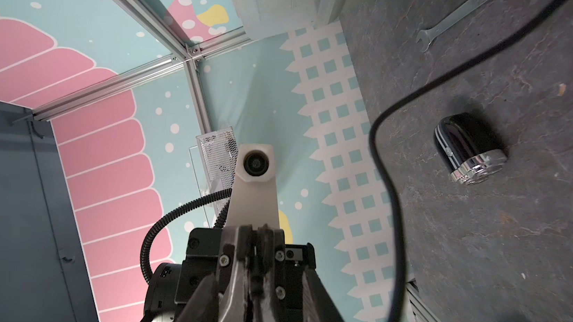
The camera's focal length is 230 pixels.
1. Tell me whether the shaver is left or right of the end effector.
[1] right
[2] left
[1]
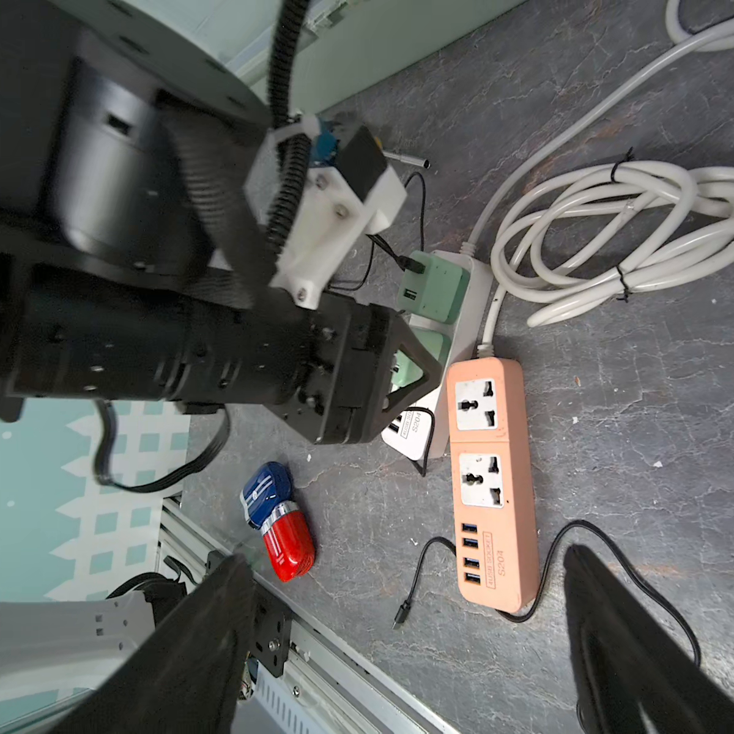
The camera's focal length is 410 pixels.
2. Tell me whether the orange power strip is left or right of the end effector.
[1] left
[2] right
[2]
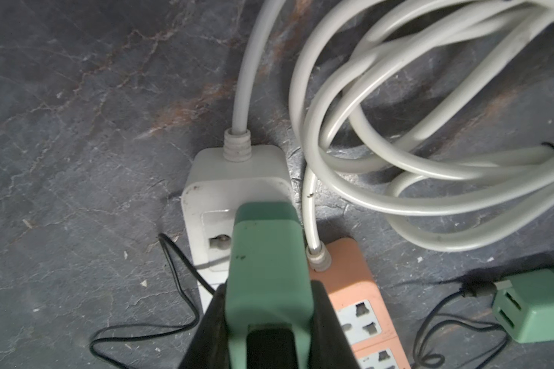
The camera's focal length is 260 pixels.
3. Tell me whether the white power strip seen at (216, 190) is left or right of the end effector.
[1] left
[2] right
[1]
